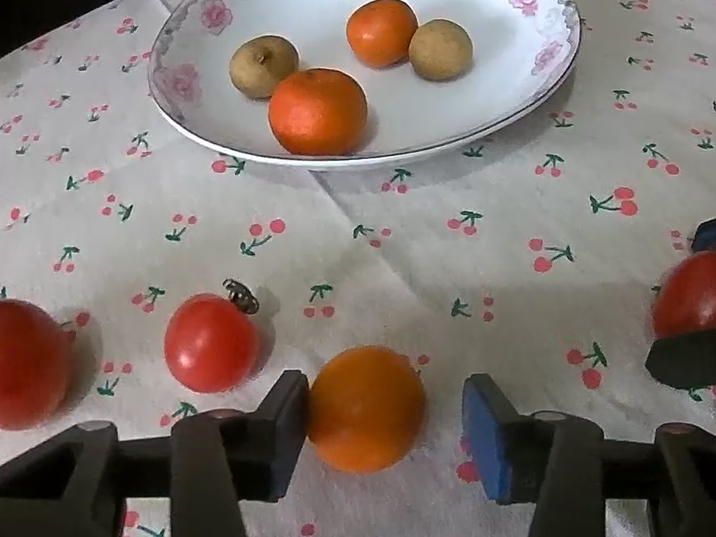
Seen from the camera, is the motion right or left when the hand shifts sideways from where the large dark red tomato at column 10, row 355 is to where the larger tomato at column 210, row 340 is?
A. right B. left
A
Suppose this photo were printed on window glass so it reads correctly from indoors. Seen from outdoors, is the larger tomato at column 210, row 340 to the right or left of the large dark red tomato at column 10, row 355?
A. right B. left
B
